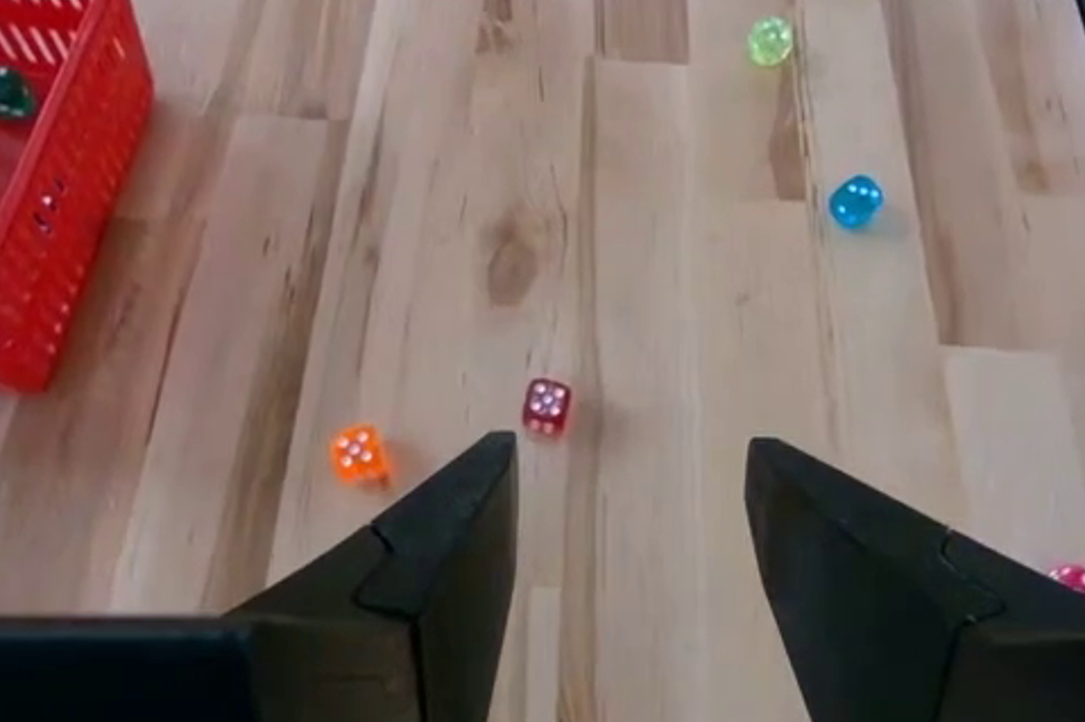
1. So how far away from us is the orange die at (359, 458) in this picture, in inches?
8.8in
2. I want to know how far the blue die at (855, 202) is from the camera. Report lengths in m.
0.273m
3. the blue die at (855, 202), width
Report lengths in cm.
2.0cm
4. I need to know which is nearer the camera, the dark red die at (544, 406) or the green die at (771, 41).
The dark red die
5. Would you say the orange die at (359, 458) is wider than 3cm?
Nope
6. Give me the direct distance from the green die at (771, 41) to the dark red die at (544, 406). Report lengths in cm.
18.8cm
